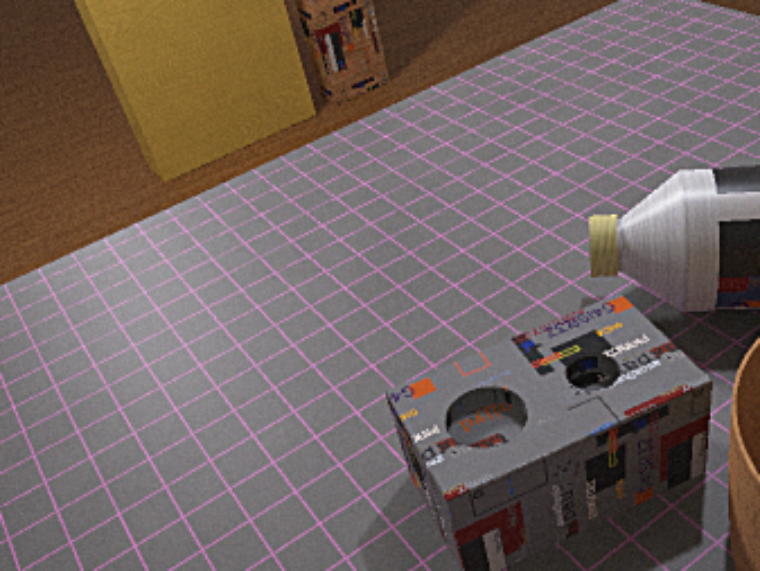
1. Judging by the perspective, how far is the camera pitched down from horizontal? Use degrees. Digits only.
36
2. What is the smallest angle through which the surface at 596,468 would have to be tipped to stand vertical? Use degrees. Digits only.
0
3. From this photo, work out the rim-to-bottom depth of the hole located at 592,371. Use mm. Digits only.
11
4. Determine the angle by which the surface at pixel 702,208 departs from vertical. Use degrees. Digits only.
61
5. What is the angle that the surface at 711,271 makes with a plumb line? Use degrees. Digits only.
11
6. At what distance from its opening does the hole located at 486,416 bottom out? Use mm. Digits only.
9
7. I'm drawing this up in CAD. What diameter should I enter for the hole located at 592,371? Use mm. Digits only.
21
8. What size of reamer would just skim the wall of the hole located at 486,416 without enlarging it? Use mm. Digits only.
31
